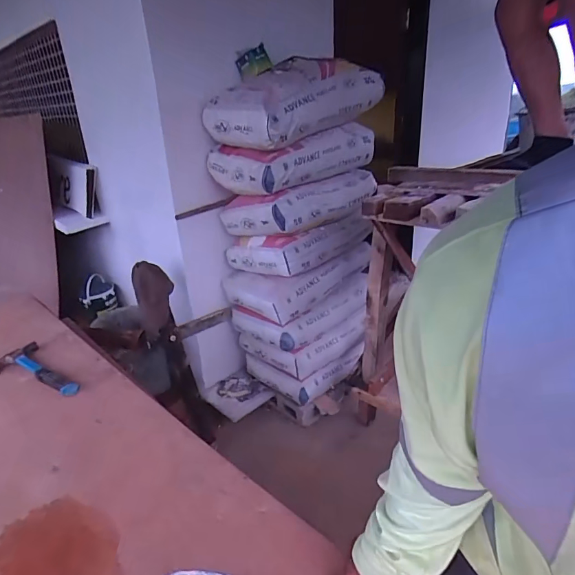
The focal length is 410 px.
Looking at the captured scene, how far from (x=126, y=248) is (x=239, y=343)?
78.7 cm

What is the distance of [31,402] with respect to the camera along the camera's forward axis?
39.78 inches

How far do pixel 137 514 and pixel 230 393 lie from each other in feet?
3.518

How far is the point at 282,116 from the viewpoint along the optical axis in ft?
4.092

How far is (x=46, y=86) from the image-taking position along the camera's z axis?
2065mm

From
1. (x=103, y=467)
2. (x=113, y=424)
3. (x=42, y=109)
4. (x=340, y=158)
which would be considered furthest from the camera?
(x=42, y=109)

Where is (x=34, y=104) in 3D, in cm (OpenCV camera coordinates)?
(-138.3, -100.3, 227.0)

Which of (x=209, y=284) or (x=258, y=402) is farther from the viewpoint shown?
(x=209, y=284)

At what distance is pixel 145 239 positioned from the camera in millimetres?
2084

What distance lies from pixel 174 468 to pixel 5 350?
0.750 m

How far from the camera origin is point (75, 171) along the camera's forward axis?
1.956 metres

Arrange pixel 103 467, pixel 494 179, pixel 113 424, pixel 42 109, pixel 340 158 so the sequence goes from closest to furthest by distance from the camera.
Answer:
pixel 103 467 → pixel 113 424 → pixel 494 179 → pixel 340 158 → pixel 42 109

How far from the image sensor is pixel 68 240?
76.68 inches

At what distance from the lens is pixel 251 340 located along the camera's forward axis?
1.749m

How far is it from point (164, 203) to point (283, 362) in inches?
36.66

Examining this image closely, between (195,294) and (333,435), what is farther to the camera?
(195,294)

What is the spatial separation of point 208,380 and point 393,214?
1179 millimetres

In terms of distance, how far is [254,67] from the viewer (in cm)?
136.2

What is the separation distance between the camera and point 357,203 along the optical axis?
1.598 m

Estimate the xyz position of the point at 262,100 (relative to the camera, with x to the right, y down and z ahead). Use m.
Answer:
(-0.075, -0.558, 1.240)

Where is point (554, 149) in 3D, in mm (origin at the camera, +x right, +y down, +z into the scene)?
(801, -413, 1243)

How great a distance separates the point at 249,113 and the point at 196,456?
979 mm

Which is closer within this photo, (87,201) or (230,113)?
(230,113)
